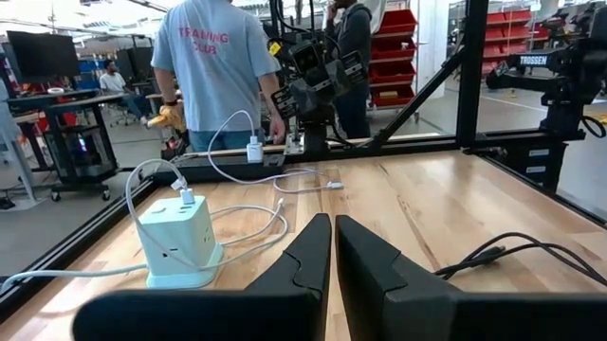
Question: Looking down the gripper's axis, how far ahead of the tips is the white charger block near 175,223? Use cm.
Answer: 20.2 cm.

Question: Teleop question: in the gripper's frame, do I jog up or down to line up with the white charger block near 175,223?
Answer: Down.

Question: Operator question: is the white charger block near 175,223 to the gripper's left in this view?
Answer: Yes.

